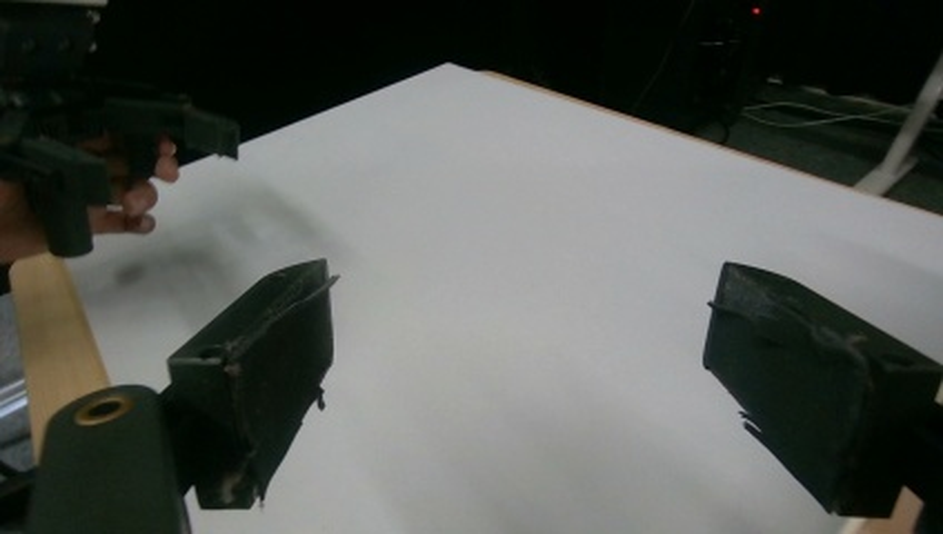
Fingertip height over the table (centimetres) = 16
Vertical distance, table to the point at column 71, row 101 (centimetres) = 14
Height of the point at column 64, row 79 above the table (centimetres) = 15
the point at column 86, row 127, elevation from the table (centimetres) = 13
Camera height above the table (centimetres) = 24
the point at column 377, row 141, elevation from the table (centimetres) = 0
